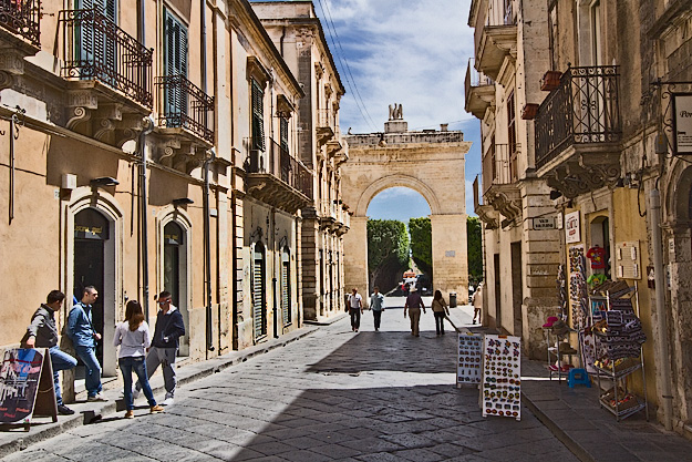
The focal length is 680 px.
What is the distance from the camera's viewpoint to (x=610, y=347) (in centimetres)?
720

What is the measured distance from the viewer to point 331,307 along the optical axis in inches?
1265

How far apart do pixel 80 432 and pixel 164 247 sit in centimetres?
505

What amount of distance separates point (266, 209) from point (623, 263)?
1224 cm

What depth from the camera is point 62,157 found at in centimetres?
838

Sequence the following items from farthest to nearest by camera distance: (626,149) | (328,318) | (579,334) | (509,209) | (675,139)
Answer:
1. (328,318)
2. (509,209)
3. (579,334)
4. (626,149)
5. (675,139)

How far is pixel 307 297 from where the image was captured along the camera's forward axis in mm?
26844

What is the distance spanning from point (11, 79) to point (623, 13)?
22.3 ft

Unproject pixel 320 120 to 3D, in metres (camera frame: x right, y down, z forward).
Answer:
(-1.05, -4.56, 27.91)

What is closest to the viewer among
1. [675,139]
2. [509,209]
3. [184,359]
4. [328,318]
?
[675,139]

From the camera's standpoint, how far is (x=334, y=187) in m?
34.1

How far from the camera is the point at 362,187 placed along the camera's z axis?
38.4 meters

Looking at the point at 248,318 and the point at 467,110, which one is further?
the point at 467,110

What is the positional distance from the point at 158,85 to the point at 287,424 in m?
6.44

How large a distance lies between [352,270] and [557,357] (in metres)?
27.6

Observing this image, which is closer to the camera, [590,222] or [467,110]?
[590,222]

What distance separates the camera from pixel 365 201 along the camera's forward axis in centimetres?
3847

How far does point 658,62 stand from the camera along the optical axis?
6.70m

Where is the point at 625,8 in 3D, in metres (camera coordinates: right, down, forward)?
(3.19, -2.54, 7.74)

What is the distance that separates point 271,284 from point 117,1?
10577mm

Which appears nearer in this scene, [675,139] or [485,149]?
[675,139]

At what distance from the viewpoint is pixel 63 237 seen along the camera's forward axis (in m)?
8.40

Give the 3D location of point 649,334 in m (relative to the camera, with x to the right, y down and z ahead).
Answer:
(3.26, 1.11, 7.28)
